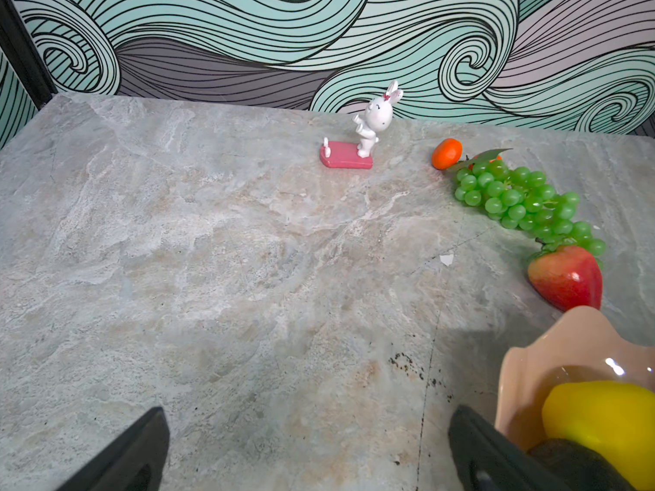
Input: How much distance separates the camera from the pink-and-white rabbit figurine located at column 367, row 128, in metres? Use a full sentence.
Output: The z-distance from the camera to the pink-and-white rabbit figurine located at column 367, row 128 is 0.402m.
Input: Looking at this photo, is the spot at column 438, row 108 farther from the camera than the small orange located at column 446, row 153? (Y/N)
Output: Y.
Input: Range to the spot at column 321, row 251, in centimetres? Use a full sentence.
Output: In camera coordinates, the spot at column 321, row 251 has a depth of 32.7cm.
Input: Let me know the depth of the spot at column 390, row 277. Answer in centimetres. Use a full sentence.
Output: From where the picture was taken, the spot at column 390, row 277 is about 32.1cm away.
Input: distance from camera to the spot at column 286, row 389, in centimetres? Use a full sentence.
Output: Relative to the camera, the spot at column 286, row 389 sits at a depth of 23.4cm.
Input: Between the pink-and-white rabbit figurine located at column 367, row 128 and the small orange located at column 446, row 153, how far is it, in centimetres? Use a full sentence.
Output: The direct distance between the small orange located at column 446, row 153 and the pink-and-white rabbit figurine located at column 367, row 128 works out to 12.6cm.
